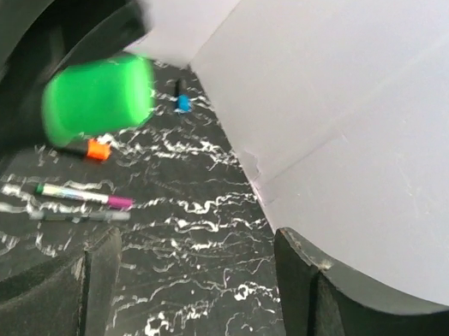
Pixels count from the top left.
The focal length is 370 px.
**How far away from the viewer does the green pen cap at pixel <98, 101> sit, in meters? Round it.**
Roughly 0.12 meters from the viewpoint.

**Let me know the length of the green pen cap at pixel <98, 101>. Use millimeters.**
Maybe 39 millimeters.

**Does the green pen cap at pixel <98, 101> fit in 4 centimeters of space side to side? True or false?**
True.

